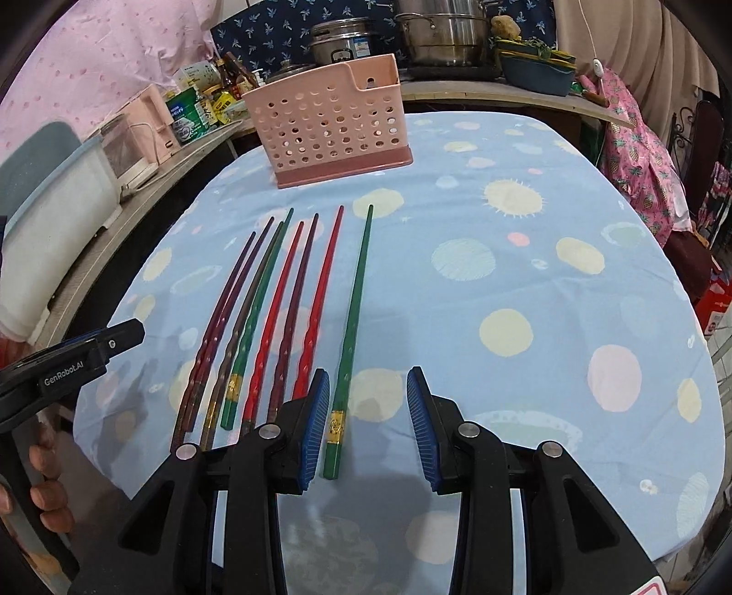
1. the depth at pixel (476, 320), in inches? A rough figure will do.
7
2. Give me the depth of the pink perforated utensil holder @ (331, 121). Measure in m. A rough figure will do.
0.28
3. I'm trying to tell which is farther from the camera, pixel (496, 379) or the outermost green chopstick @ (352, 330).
outermost green chopstick @ (352, 330)
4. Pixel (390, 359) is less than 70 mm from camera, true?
No
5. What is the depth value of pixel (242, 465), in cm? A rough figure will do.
6
